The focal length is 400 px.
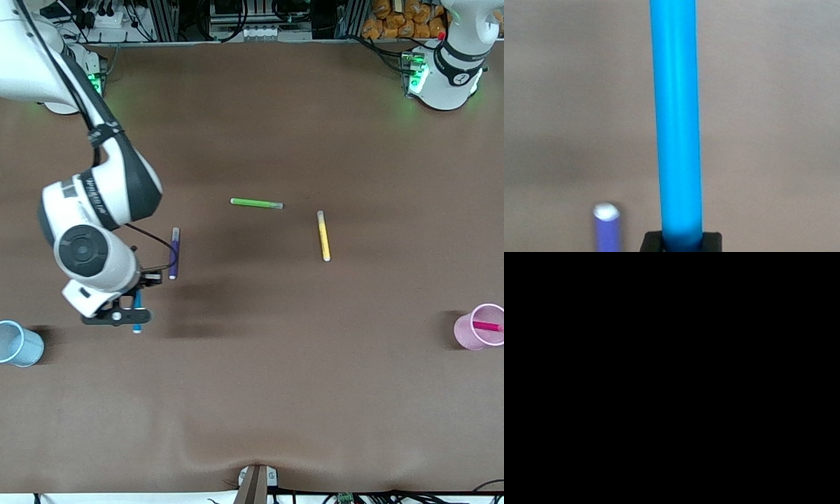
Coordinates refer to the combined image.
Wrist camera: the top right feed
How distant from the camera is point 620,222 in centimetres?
30.0

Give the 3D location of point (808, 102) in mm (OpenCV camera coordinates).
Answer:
(94, -16, 269)

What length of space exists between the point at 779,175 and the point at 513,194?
0.615 ft

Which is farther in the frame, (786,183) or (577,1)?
(786,183)

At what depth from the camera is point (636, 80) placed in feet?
0.875

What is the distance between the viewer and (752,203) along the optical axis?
11.58 inches

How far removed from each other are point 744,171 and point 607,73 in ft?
0.383

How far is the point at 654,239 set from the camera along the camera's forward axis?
15.4 cm

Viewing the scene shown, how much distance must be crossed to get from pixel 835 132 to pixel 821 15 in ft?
0.272

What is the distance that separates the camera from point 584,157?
0.284 metres

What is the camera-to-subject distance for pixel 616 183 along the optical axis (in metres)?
0.290

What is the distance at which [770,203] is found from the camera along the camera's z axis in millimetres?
294

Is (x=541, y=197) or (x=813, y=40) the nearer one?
(x=813, y=40)

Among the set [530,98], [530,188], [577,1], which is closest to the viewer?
[577,1]

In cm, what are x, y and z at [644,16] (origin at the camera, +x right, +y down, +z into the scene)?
(-1.7, -6.9, 25.3)

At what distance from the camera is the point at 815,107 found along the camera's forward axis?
27.0 cm

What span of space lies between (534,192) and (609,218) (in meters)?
0.056
